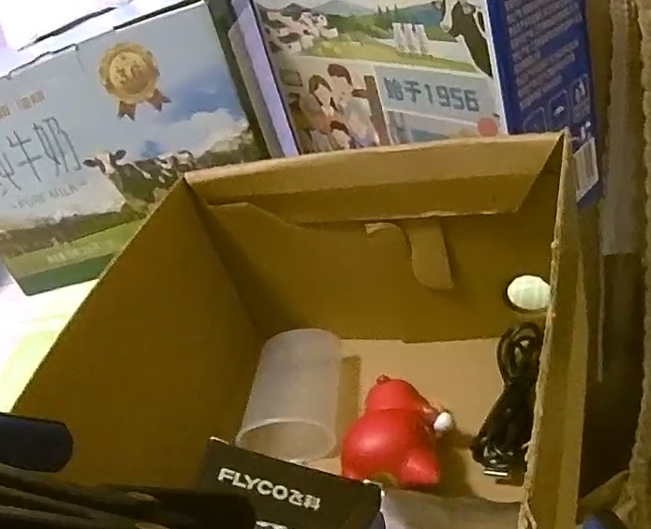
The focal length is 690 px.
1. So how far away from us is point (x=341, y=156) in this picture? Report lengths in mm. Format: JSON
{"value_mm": 346}
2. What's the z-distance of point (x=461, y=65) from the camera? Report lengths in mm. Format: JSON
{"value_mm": 388}
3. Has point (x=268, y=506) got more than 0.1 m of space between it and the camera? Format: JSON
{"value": true}
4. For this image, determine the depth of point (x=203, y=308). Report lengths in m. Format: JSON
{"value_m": 0.400}
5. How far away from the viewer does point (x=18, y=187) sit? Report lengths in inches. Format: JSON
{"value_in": 21.5}
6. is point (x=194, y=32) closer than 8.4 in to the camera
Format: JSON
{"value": false}
